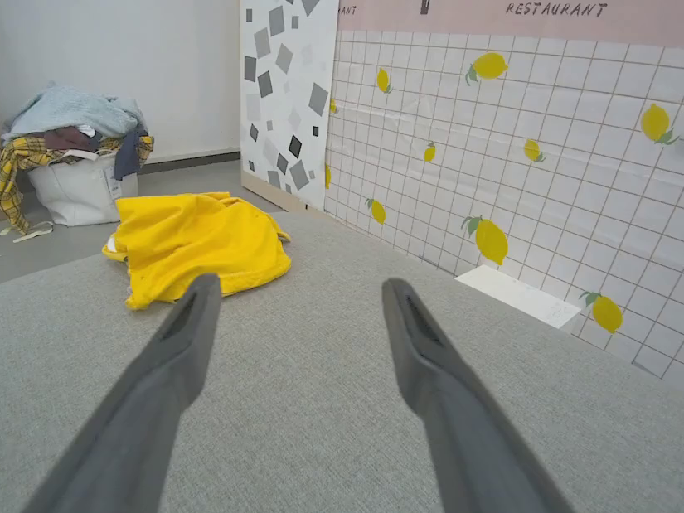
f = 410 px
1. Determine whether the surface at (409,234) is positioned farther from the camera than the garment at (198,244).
Yes.
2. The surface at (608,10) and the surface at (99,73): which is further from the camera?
The surface at (99,73) is the farther one.
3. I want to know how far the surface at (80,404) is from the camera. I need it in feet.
It's roughly 0.9 feet from the lens.
